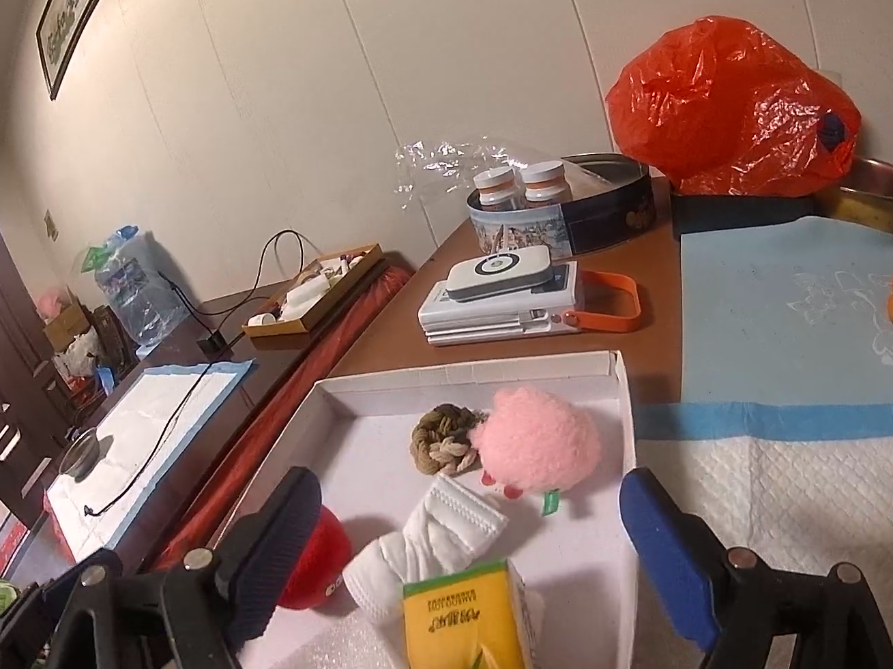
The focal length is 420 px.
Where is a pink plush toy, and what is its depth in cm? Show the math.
Position in the image: (536, 444)
Edges: (476, 448), (595, 429)
Apparent size = √((595 − 476)² + (448 − 429)²) = 121 px
Actual size ≈ 7.2 cm
Distance from the camera = focal length × actual size ÷ apparent size = 420 × 7.2 ÷ 121 = 25.0 cm
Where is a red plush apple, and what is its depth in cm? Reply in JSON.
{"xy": [316, 576], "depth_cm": 19.9}
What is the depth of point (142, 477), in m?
0.51
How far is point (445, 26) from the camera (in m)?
0.56
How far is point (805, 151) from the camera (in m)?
0.29
